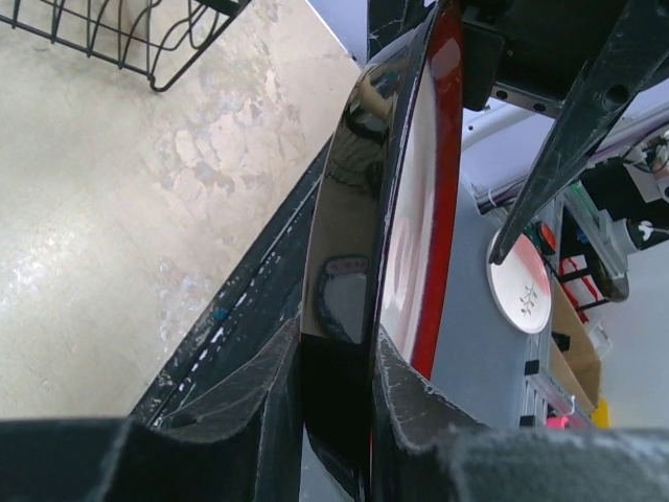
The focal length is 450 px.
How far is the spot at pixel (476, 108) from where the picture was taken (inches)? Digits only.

9.2

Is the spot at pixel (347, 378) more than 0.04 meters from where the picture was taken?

Yes

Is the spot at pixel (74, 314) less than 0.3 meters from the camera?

No

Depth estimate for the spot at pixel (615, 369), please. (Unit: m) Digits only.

2.371

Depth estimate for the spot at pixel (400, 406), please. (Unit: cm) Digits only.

7.8

